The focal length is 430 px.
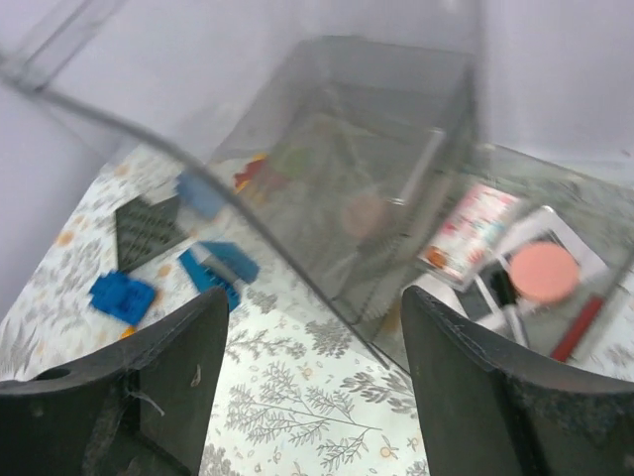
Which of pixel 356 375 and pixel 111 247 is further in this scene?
pixel 111 247

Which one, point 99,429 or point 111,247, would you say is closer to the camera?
point 99,429

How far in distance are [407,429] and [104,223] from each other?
1.855 feet

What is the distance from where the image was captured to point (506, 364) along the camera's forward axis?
0.260 feet

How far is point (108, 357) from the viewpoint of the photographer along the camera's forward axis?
85mm

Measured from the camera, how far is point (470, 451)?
0.082m

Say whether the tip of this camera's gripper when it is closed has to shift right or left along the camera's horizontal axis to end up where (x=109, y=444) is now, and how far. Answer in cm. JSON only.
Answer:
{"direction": "left", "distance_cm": 3.1}

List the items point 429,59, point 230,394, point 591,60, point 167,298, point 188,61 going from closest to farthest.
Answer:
point 591,60 → point 429,59 → point 230,394 → point 188,61 → point 167,298

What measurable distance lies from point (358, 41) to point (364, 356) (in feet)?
1.005

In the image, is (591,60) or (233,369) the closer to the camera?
(591,60)

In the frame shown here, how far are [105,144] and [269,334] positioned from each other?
579 mm

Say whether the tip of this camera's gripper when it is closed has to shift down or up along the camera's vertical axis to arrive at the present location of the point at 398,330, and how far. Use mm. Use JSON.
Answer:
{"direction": "down", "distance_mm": 71}

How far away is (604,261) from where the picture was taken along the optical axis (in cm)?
38.2

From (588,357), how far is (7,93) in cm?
85.9

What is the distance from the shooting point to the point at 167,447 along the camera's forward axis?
90 millimetres

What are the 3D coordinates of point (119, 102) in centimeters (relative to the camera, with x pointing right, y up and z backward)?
(-30.4, 20.8, -65.7)

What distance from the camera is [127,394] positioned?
0.071 metres

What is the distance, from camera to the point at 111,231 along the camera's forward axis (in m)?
0.676

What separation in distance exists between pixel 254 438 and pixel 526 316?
286 millimetres

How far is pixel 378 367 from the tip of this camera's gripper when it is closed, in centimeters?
28.9

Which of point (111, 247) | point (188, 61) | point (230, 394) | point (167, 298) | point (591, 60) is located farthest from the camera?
point (111, 247)

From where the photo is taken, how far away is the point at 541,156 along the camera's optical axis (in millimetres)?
452

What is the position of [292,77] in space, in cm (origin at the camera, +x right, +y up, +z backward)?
(-2.7, 18.0, -48.2)

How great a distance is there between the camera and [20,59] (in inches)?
25.51

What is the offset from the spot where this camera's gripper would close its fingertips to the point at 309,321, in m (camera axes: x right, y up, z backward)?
(-0.007, -0.071, -0.316)

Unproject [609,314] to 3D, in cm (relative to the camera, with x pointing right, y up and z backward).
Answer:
(24.8, -6.5, -36.0)

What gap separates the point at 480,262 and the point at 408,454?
187 mm
